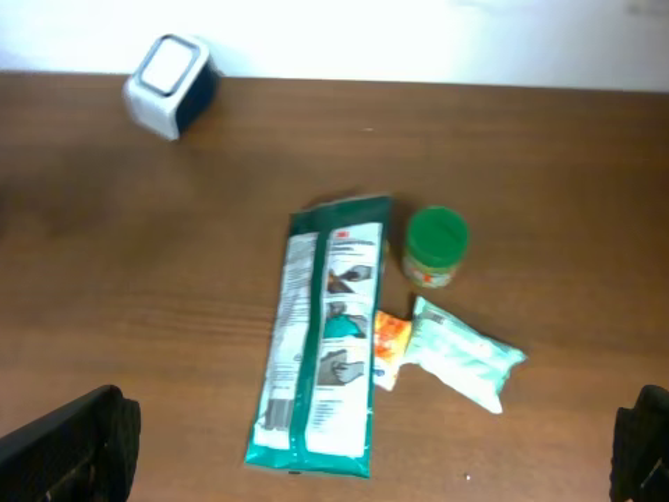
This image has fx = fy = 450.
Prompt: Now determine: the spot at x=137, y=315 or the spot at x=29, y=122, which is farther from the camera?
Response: the spot at x=29, y=122

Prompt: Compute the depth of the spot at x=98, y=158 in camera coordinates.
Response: ~66.2 cm

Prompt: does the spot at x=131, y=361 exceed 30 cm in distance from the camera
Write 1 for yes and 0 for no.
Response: 1

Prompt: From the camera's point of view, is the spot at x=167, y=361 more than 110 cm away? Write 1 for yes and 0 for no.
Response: 0

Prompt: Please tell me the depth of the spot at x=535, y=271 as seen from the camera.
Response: ~55.0 cm

